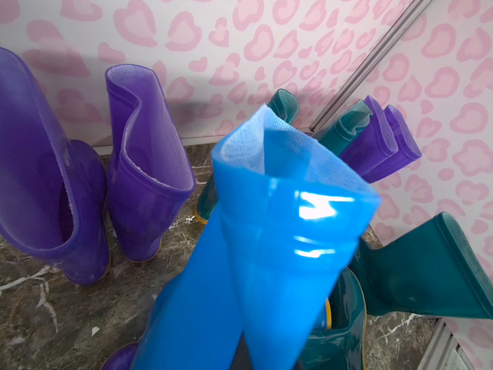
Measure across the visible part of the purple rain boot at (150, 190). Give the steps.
True size ~ 26.7 cm
Edges: (149, 69), (152, 256)
Size in pixels = sqrt((152 - 149)**2 + (256 - 69)**2) = 187 px
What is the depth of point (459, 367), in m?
0.613
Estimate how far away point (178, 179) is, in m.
0.204
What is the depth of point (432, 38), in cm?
57.0
